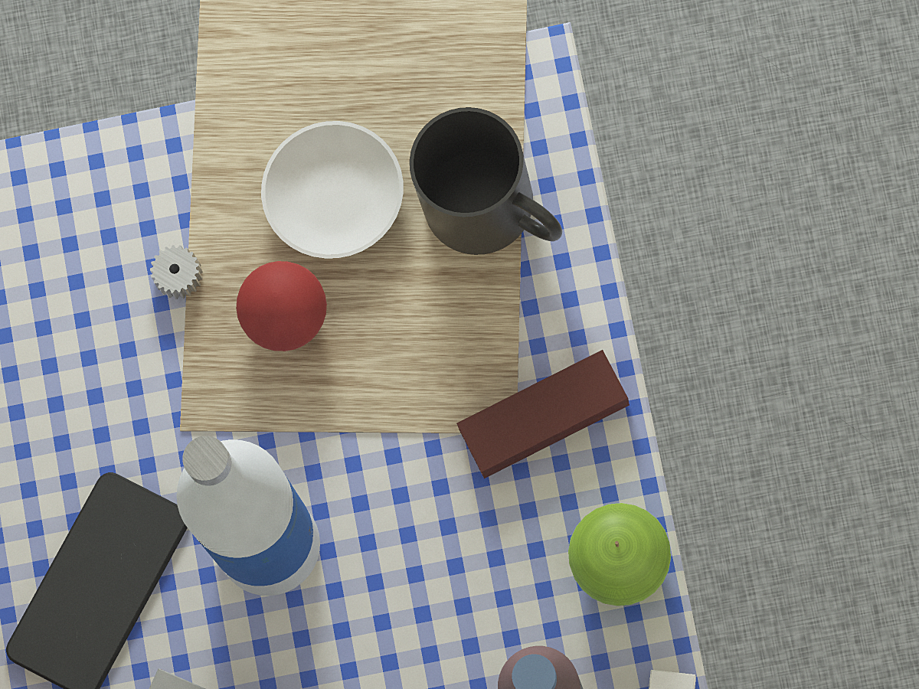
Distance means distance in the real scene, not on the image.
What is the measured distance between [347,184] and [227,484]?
0.39 meters

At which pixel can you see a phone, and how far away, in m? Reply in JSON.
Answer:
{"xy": [97, 584], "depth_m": 2.688}

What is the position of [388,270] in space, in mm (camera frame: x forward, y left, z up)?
(2732, 53, 55)

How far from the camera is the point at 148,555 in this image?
2.69 meters

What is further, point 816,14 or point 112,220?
point 816,14

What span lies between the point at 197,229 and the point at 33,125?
101.4 centimetres

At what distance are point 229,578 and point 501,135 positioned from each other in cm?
38.2

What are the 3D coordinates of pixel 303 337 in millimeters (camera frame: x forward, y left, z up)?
(2682, 114, 5)

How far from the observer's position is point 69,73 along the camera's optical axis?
374.0 centimetres

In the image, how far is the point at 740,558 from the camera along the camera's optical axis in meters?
3.56

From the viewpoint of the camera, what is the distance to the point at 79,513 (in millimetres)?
2704

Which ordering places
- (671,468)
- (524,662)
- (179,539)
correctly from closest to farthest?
(524,662) → (179,539) → (671,468)

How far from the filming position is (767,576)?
355.0cm

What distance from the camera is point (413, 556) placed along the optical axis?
8.792 feet

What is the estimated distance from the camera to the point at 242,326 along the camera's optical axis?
2689mm

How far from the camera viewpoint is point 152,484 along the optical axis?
106.72 inches

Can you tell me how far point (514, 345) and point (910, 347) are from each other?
970 millimetres

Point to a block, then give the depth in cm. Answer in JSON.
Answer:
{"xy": [543, 413], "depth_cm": 267.1}

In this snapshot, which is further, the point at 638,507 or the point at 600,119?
the point at 600,119
